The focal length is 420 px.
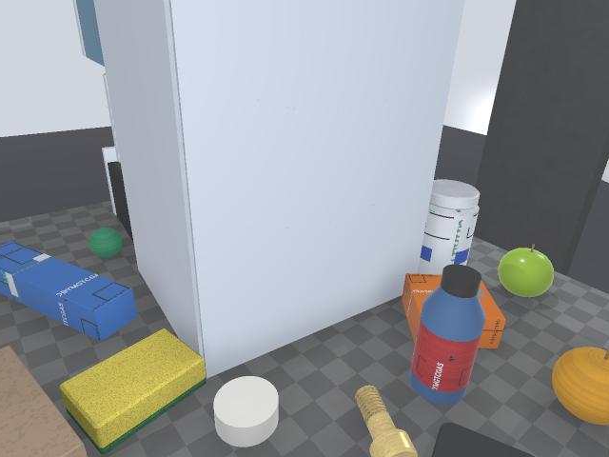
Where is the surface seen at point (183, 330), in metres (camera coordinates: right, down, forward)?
(-0.115, 0.097, 0.407)

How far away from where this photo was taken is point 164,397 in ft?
1.13

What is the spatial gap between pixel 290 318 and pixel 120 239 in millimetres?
281

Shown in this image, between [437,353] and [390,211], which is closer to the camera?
[437,353]

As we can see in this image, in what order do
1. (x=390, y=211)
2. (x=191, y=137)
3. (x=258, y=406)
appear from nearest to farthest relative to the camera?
(x=191, y=137) → (x=258, y=406) → (x=390, y=211)

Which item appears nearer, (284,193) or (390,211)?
(284,193)

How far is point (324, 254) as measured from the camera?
406mm

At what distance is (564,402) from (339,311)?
21.7 cm

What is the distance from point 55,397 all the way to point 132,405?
0.09 meters

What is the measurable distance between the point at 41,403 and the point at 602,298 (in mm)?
594

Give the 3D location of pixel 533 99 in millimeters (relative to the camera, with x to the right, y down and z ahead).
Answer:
(1022, -576, 1849)

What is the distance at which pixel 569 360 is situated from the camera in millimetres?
347

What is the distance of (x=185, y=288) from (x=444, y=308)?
21.6 centimetres

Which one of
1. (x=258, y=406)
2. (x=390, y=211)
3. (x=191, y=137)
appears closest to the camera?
(x=191, y=137)

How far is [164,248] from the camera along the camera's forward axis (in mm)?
397

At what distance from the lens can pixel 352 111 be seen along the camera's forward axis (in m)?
0.36

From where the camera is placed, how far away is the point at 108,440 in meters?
0.31

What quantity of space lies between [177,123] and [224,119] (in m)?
0.03

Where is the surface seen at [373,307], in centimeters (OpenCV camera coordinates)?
(8.0, 9.1, 48.5)

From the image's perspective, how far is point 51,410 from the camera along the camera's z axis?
11.40 inches

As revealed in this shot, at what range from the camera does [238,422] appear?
318mm

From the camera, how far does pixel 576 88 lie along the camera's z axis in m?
1.70
